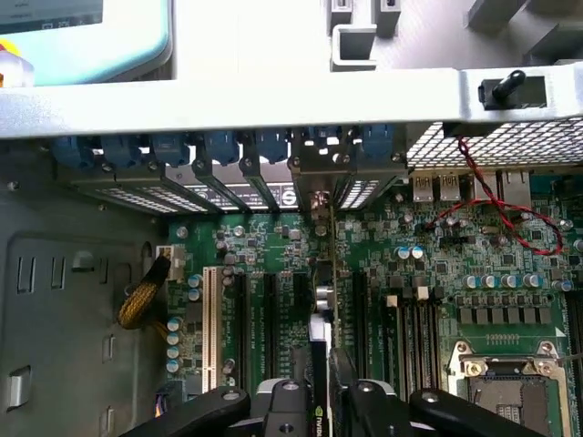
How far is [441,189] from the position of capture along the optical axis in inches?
9.39

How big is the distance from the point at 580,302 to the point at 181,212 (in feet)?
0.912

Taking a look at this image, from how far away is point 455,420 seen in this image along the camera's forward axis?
0.082 m

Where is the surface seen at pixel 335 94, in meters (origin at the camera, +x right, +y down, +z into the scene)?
(0.014, -0.039, 0.108)

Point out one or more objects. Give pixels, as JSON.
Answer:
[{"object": "red wire", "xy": [511, 209]}]

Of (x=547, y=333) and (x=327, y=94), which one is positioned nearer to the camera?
(x=327, y=94)

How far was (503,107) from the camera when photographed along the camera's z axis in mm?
106

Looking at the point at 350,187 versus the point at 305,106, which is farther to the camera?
the point at 350,187

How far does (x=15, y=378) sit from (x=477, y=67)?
1.111 feet

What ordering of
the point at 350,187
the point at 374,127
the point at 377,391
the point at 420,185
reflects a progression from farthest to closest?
1. the point at 420,185
2. the point at 350,187
3. the point at 374,127
4. the point at 377,391

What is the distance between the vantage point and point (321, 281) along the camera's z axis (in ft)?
0.632

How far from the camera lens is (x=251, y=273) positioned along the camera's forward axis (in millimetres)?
254

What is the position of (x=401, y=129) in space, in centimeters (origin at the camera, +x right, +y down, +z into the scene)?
(4.6, -3.8, 14.8)

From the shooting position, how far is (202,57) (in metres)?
0.293

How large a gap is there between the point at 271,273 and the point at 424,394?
0.165 m

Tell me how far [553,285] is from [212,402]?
252 mm

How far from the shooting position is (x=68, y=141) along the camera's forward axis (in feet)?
0.451

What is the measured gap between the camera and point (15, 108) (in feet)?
0.367
